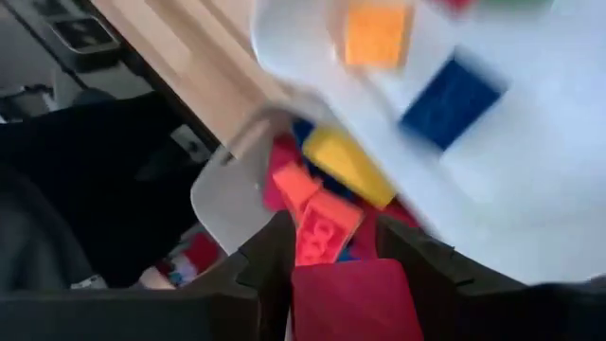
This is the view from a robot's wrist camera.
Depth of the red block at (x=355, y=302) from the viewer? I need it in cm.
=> 7.6
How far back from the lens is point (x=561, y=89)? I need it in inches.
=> 6.1
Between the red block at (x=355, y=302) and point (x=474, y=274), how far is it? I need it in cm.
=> 2.8
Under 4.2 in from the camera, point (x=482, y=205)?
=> no
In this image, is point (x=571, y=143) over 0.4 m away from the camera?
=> no
